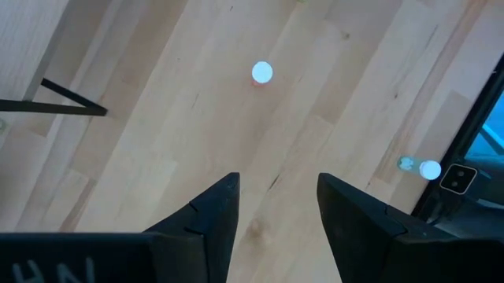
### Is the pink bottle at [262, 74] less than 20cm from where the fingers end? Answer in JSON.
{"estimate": false}

